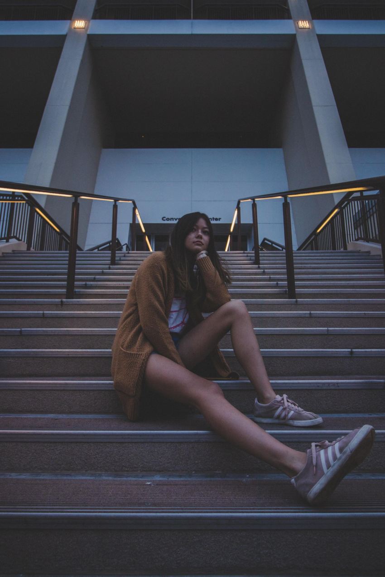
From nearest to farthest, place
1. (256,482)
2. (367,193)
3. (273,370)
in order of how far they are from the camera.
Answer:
(256,482)
(273,370)
(367,193)

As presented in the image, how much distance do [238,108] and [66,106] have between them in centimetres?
534

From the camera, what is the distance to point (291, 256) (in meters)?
2.72

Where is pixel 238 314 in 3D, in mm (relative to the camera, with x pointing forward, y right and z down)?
(1527, 199, 112)

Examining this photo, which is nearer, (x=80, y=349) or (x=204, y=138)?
(x=80, y=349)

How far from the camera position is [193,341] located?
1.54 m

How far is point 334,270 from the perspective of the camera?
3.54 m

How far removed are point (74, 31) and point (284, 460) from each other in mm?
10525

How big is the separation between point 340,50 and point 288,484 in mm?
10742

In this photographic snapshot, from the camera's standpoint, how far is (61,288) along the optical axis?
3.07m

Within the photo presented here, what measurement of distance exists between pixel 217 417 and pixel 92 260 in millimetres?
3335

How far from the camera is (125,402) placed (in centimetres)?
139

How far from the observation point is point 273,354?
195 cm

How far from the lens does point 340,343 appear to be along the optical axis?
82.7 inches

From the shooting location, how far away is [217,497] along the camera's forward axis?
102cm

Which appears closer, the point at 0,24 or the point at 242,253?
the point at 242,253

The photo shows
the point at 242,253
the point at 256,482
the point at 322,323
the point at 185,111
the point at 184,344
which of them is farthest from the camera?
the point at 185,111

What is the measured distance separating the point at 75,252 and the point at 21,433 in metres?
1.66

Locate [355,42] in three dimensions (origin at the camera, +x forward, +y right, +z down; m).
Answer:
(8.68, 3.97, -6.00)

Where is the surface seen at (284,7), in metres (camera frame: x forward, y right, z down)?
(9.52, 2.46, -7.52)

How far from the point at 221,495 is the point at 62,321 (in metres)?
1.71

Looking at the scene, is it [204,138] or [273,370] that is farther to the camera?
[204,138]

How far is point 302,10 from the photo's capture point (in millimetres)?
8859
